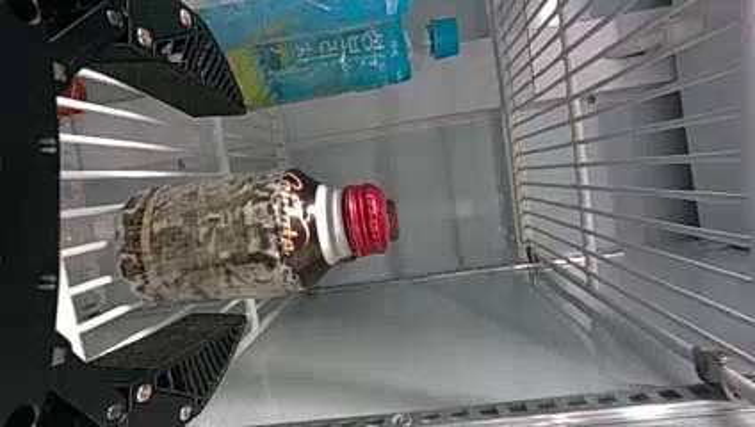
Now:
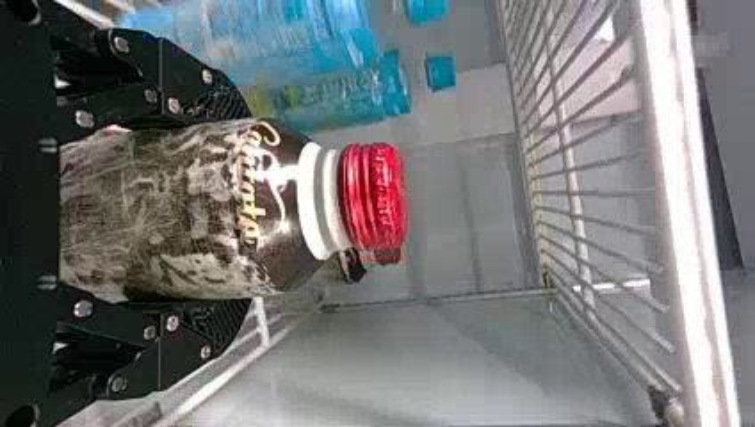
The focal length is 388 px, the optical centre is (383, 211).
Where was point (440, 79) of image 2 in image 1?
[445, 46]
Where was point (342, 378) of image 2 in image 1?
[350, 359]
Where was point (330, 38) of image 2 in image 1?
out of view
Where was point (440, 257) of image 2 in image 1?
[422, 234]
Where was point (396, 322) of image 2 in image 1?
[386, 301]
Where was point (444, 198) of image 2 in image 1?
[427, 174]
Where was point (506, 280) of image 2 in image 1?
[487, 256]
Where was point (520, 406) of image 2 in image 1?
[551, 375]
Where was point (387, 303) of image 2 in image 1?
[369, 282]
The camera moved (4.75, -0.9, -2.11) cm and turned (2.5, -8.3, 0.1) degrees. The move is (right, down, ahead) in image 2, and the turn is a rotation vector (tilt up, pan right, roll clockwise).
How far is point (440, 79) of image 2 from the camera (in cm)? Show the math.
Match in image 1: (445, 46)
Lens distortion: small
Without the rotation = (445, 46) rotated by (-2.5, 8.3, -0.1) degrees = (502, 60)
Shift in x = 502 - 440 = 62 px
Pixels from centre = 502 - 383 = 119 px
Depth = (focal length * move right - pixels from centre * move ahead) / shift = (388 * 4.75 - 119 * (-2.11)) / 62 = (1843 - (-251.09)) / 62 = 2094.09 / 62 = 33.8 cm
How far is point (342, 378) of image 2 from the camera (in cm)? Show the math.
Match in image 1: (350, 359)
Lens distortion: small
Without the rotation = (350, 359) rotated by (-2.5, 8.3, -0.1) degrees = (407, 378)
Shift in x = 407 - 342 = 65 px
Pixels from centre = 407 - 383 = 24 px
Depth = (focal length * move right - pixels from centre * move ahead) / shift = (388 * 4.75 - 24 * (-2.11)) / 65 = (1843 - (-50.64)) / 65 = 1893.64 / 65 = 29.1 cm
